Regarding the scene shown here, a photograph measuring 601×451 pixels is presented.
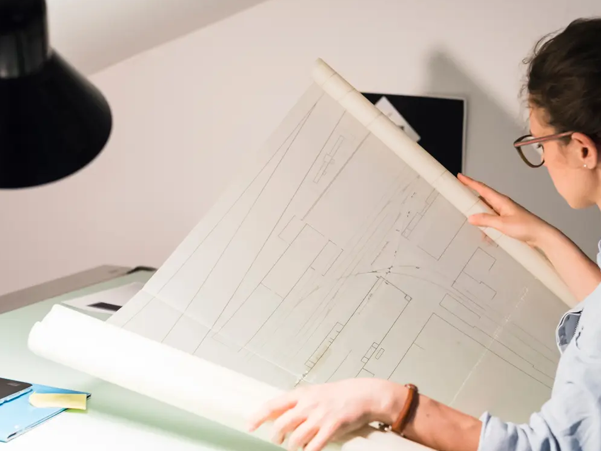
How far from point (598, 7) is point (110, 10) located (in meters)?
1.00

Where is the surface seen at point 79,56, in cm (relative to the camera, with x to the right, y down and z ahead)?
(-45, -35, 198)

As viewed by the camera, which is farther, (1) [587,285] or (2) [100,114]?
(1) [587,285]

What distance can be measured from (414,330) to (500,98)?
0.83 metres

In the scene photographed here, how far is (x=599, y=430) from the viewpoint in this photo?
1070mm

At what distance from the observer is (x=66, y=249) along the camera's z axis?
2.42 m

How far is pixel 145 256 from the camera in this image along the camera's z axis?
7.81 feet

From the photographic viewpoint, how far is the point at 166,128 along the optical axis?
2.30 meters

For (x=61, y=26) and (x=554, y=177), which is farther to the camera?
(x=61, y=26)

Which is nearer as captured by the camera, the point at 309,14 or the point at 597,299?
the point at 597,299

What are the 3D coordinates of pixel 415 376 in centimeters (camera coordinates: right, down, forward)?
(16, 21, 138)

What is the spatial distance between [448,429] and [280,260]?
0.42 metres

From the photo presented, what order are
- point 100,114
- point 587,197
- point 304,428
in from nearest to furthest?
point 100,114
point 304,428
point 587,197

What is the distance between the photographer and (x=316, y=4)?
217cm

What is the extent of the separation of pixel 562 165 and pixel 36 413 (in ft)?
2.50

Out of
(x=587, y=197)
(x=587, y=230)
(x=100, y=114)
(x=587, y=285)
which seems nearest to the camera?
(x=100, y=114)

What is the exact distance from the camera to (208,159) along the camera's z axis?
2296mm

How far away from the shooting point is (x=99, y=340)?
124 cm

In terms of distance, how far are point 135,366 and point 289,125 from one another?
1.72 ft

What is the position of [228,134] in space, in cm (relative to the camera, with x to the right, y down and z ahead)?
(-17, -21, 227)

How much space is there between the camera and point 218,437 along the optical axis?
1239 millimetres

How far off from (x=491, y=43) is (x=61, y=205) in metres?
1.10

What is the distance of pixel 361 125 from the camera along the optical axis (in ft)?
5.38
